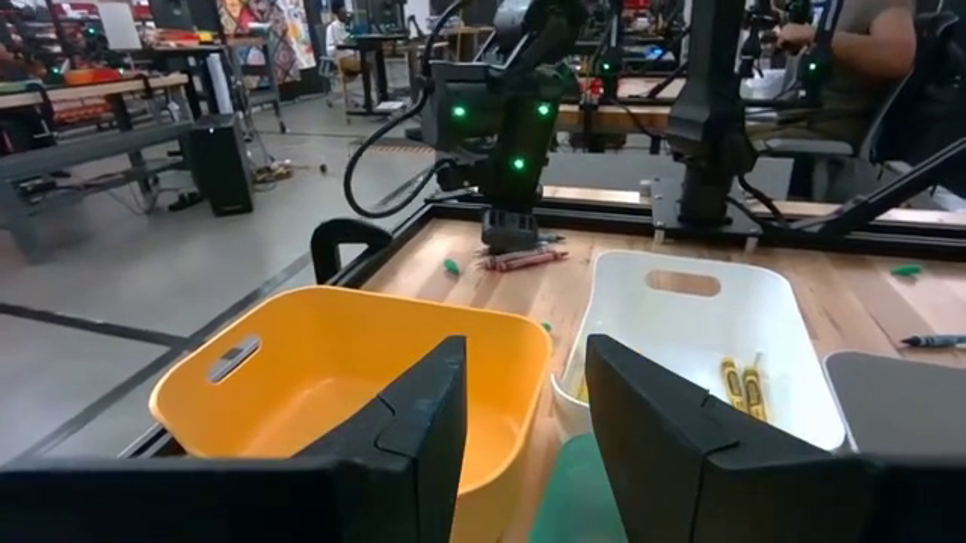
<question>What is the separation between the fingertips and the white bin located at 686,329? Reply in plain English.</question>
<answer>Distance from the fingertips to the white bin located at 686,329: 330 mm.</answer>
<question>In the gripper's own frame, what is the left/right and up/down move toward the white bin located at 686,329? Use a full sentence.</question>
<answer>The in-plane displacement from the gripper axis to the white bin located at 686,329 amounts to 153 mm to the right and 123 mm down.</answer>
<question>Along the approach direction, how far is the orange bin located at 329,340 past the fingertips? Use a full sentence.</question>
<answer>Along where the gripper points, the separation between its tips and the orange bin located at 329,340 is 235 mm.</answer>
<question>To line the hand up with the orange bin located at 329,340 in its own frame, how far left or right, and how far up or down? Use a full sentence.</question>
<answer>The in-plane displacement from the gripper axis to the orange bin located at 329,340 amounts to 130 mm to the left and 117 mm down.</answer>
